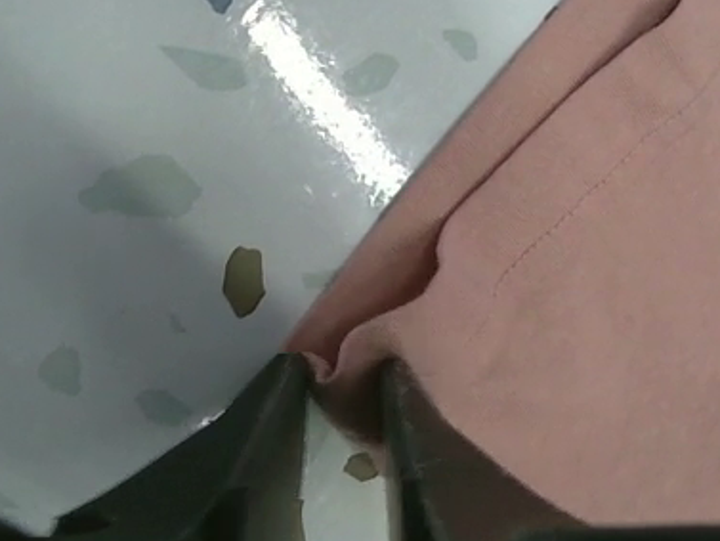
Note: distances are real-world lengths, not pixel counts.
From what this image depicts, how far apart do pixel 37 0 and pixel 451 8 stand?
0.073 metres

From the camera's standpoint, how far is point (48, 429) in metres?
0.140

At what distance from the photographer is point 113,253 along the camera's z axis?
0.440 ft

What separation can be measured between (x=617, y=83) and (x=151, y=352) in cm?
11.0

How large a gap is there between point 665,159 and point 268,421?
0.110 m

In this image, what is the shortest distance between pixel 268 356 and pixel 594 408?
0.268 ft

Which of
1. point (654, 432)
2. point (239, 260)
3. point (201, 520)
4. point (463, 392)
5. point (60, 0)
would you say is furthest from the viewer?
point (654, 432)

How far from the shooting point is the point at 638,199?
6.53 inches

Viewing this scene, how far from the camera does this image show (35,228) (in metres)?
0.128

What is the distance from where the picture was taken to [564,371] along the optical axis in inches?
6.80

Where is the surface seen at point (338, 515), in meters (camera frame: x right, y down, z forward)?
(-0.004, 0.042, 0.128)

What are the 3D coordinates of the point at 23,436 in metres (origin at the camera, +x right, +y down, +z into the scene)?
(-0.062, 0.030, 0.139)

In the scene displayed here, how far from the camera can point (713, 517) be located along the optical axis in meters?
0.198

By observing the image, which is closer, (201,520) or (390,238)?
(201,520)

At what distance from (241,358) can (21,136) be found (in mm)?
57

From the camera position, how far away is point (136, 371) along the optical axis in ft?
0.465

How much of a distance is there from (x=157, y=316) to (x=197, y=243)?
1.6 centimetres

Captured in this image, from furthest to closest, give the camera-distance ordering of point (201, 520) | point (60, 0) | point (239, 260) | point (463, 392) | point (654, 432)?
point (654, 432) > point (463, 392) > point (239, 260) > point (60, 0) > point (201, 520)

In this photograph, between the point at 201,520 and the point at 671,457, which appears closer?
the point at 201,520

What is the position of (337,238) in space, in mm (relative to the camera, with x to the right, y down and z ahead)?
(-4, -6, 147)

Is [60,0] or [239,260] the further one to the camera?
[239,260]

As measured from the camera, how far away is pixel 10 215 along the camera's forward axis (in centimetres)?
12.7

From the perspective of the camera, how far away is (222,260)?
141 mm
